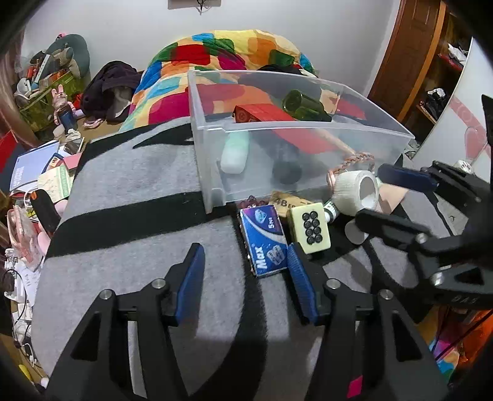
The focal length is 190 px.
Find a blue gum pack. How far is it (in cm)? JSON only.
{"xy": [265, 244], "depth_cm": 12.5}
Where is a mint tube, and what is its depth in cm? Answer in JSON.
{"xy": [234, 154], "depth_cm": 11.7}
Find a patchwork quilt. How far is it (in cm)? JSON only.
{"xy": [216, 59], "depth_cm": 60.2}
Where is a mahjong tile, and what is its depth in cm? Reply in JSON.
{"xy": [310, 228], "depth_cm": 12.4}
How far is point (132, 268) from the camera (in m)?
0.111
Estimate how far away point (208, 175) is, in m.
0.125
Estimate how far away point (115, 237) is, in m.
0.123
